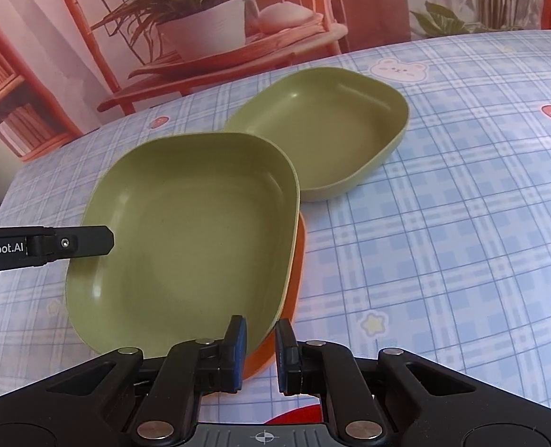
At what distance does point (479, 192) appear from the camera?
0.780 feet

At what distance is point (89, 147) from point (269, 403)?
41.6 centimetres

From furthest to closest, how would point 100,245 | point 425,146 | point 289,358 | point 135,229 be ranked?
point 425,146 → point 135,229 → point 100,245 → point 289,358

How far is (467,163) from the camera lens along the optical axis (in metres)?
0.26

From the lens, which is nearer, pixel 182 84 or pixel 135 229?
pixel 135 229

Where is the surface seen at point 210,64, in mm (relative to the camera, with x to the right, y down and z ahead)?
(-107, -269, 546)

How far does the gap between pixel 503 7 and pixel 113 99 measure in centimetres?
74.0

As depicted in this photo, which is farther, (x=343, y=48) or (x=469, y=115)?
(x=343, y=48)

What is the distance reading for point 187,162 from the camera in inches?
8.07

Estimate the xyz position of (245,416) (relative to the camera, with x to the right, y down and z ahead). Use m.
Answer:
(-0.018, 0.119, 0.195)

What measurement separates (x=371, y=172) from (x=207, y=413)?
0.22m

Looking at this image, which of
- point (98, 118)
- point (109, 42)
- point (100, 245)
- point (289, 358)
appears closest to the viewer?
point (289, 358)

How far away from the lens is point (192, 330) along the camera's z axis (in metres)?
0.17

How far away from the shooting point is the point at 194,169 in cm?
20.7

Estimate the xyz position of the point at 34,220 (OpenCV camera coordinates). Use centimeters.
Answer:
(-31.1, -0.9, 38.2)

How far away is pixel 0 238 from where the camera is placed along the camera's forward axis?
120 millimetres

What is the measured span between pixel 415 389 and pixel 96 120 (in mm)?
704

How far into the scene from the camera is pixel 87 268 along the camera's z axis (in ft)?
0.62

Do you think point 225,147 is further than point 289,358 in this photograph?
Yes

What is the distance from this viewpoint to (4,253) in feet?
0.40

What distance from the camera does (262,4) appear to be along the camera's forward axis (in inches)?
18.67

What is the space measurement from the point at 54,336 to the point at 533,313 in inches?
15.15

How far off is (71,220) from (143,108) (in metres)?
0.34
